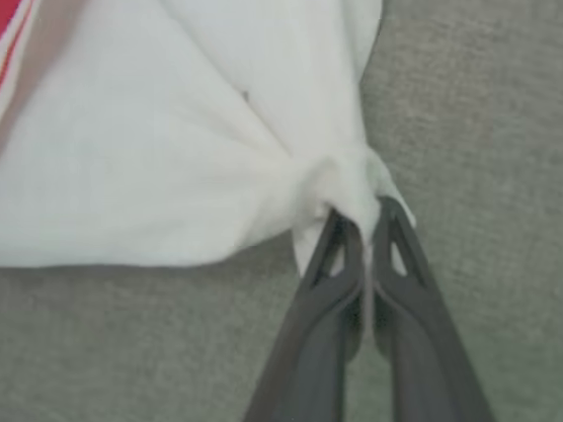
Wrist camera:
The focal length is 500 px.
How far is the spot at (62,177) away from the spot at (90,157) in m?
0.010 m.
Please tell me the depth of the spot at (14,70) as seen from the camera. Measure in m.
0.160 m.
How far does the spot at (90,157) lie from the point of view of this shot in m?
0.156 m.
